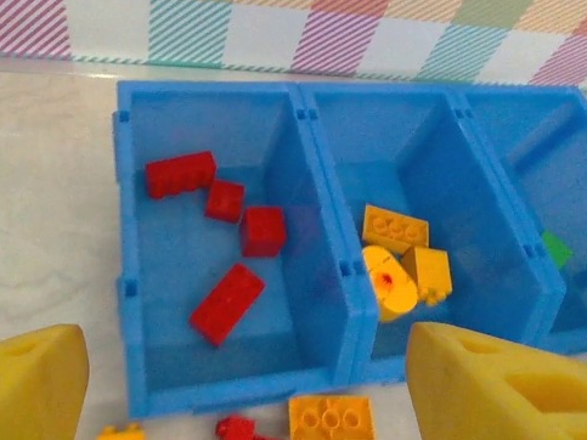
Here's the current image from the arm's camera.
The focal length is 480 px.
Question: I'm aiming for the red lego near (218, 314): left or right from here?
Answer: left

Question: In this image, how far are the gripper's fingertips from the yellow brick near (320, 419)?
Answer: 30.6 centimetres

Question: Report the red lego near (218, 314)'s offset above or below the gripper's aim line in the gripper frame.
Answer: down by 19.7 centimetres

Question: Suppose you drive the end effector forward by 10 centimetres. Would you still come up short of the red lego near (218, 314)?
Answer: yes

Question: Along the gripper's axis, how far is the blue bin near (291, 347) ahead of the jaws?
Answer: 22.2 centimetres

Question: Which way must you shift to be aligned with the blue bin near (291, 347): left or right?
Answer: right

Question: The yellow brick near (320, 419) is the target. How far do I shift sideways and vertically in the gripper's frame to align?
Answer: right by 5.8 centimetres, then down by 24.9 centimetres

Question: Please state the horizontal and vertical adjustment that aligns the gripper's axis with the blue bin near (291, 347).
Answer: right by 4.0 centimetres, then down by 23.2 centimetres

